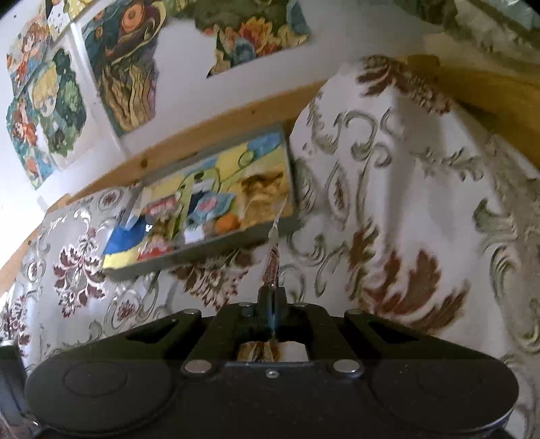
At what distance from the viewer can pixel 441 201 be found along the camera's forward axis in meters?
0.172

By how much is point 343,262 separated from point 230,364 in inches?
7.24

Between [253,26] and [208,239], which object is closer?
[208,239]

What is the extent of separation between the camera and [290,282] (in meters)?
0.277

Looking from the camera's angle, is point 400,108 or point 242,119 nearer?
point 400,108

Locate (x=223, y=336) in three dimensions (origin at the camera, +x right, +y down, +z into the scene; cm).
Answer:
(-1.5, 3.1, 6.9)

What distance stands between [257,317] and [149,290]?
0.327 metres

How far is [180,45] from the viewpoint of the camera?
41.5 cm

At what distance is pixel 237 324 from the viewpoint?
8.2 centimetres

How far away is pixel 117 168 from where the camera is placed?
532 mm

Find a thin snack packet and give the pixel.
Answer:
(274, 250)

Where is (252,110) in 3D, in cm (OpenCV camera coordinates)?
(-3.8, -23.5, 44.5)

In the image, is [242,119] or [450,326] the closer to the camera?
[450,326]

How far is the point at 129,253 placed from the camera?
0.417 metres

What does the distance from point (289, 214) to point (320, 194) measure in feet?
0.179

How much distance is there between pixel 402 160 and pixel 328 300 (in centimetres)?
14.4

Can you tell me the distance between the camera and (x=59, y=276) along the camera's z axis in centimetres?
38.7

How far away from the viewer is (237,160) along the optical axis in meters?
0.470
